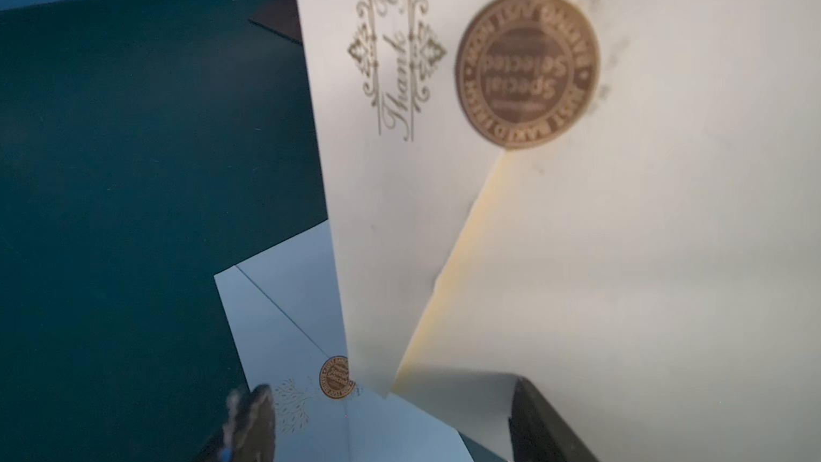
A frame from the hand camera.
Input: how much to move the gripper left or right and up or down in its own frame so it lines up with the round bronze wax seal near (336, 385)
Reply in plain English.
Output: Shift 3.8 cm to the left and 13.7 cm down.
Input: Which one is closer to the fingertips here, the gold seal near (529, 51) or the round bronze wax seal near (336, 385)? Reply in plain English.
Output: The answer is the gold seal.
